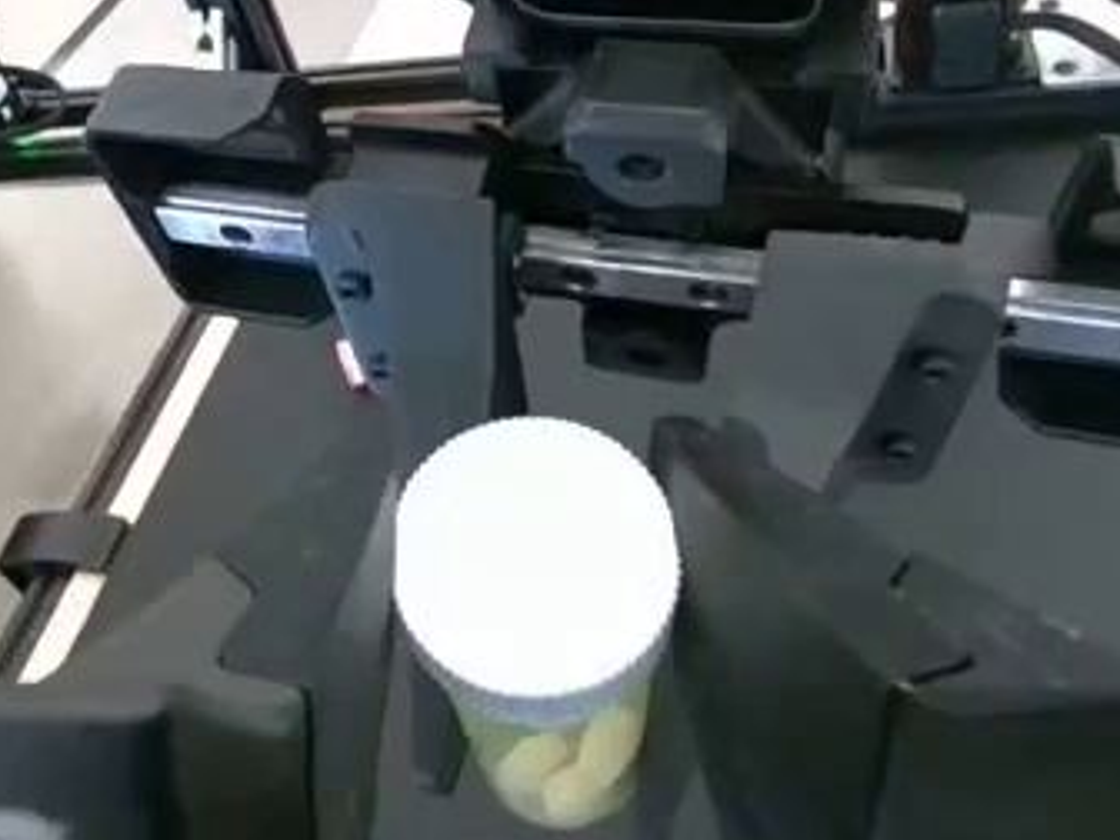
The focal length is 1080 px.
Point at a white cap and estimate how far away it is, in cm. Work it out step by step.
Position in the image: (535, 575)
Edge pixels: (536, 418), (536, 725)
Size in the image = 725 - 418 = 307 px
True size ~ 2.6 cm
Depth = focal length * true size / size in the image = 1080 * 2.6 / 307 = 9.1 cm
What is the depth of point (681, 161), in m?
0.151
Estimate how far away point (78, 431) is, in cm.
182.2
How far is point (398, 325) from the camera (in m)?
0.164
